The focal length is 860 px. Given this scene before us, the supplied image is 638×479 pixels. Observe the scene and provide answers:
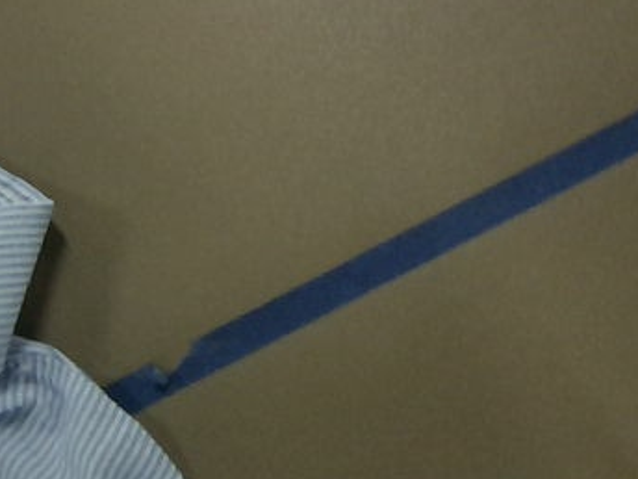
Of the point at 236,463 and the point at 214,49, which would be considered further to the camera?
the point at 214,49

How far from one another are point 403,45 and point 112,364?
0.115 metres

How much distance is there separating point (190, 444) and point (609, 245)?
115mm

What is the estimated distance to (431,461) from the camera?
0.210 metres

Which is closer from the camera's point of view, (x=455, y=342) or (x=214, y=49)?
(x=455, y=342)

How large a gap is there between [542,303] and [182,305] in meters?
0.090

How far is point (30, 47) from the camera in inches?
9.47

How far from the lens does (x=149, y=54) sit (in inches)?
9.33

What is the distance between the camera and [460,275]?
218 millimetres

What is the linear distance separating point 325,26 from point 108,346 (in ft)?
0.341

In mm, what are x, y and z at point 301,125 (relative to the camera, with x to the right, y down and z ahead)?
(-5, -31, 229)

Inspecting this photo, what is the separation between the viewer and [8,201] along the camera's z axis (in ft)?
0.735

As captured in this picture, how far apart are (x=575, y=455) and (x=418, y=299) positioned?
51 mm

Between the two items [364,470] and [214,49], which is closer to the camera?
[364,470]

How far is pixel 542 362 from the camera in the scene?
213 mm

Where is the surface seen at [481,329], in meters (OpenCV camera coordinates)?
(0.040, 0.022, 0.216)

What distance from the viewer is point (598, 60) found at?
227mm

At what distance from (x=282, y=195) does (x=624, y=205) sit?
0.086 m

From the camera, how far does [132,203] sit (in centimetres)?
22.8

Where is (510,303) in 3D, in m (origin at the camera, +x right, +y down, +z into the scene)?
(0.047, 0.016, 0.216)

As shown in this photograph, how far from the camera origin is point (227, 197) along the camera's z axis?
227 millimetres
